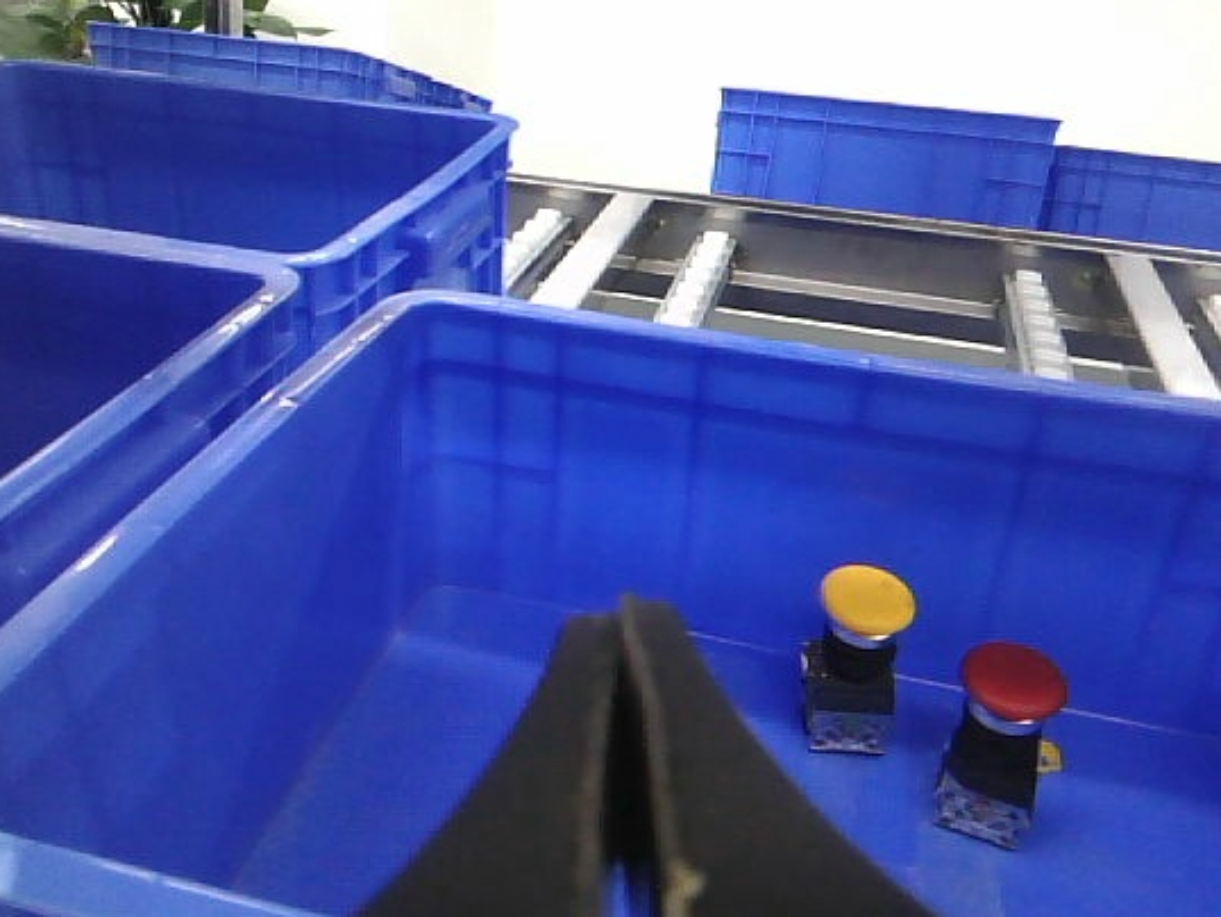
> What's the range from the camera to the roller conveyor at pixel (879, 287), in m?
0.980
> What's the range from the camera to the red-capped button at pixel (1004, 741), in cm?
39.3
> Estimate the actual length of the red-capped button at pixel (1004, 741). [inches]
3.0
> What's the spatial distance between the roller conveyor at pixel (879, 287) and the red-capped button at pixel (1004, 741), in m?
0.632
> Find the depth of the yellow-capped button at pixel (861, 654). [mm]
428
